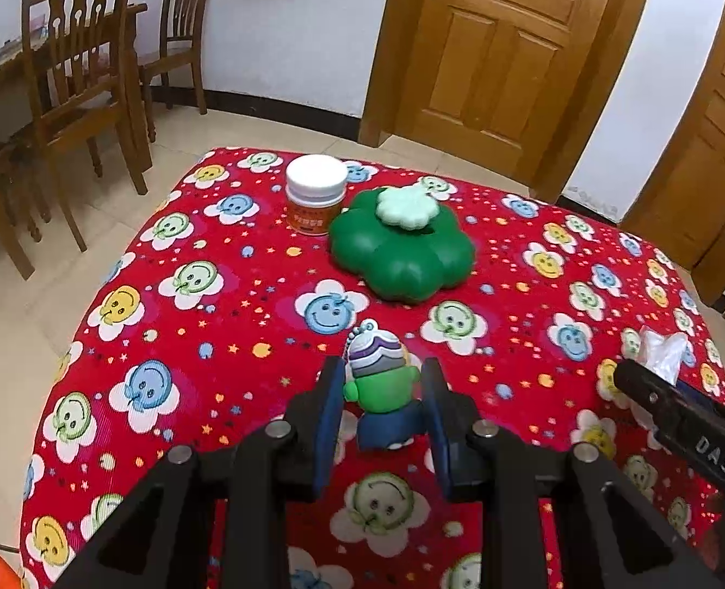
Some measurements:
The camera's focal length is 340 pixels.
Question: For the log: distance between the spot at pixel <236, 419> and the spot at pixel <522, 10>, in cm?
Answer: That's roughly 164.9 cm.

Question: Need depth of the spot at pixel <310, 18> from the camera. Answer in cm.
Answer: Roughly 110.2 cm.

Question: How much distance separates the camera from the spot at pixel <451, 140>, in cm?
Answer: 150.3 cm from the camera.

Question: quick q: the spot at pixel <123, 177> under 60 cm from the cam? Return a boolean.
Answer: false

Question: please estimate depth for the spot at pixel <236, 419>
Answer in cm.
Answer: It's about 13.9 cm away.

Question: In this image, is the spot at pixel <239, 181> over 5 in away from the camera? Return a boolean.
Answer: true

